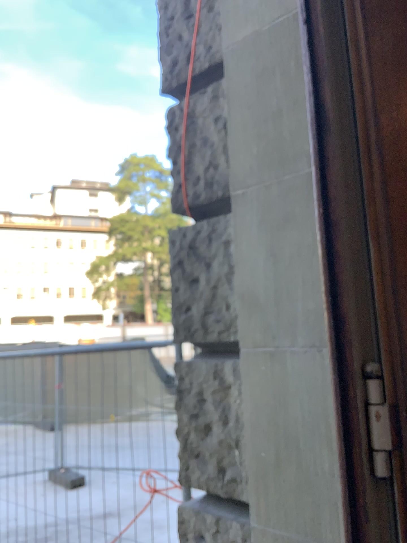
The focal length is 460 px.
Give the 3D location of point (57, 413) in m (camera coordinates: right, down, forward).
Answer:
(-0.81, 0.82, 2.55)

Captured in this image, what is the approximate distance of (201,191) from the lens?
1.72m

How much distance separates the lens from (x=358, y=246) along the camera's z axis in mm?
1062

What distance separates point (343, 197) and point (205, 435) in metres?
0.98

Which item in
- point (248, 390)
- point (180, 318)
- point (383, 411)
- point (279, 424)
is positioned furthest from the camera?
point (180, 318)

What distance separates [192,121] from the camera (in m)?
1.78

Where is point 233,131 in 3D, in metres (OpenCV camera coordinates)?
(0.10, -0.45, 1.54)

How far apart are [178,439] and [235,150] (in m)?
1.05

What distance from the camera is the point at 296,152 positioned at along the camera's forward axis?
4.49 feet

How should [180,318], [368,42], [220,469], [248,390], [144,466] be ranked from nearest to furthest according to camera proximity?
[368,42] → [248,390] → [220,469] → [180,318] → [144,466]

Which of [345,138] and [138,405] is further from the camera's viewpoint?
[138,405]

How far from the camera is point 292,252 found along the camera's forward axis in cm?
134

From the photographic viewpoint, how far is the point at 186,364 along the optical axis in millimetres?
1713

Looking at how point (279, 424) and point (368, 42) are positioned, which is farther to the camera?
point (279, 424)

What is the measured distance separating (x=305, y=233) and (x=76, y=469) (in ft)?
6.03

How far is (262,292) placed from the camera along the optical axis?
1.39 m

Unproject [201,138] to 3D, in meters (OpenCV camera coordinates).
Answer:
(0.00, -0.48, 1.74)

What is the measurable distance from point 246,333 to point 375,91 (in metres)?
0.76

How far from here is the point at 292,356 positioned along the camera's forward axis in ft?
4.30

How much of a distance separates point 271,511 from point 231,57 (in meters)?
1.45

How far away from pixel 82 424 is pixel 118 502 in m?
0.44

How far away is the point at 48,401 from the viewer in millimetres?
2646

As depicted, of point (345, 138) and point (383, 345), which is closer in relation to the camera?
point (383, 345)
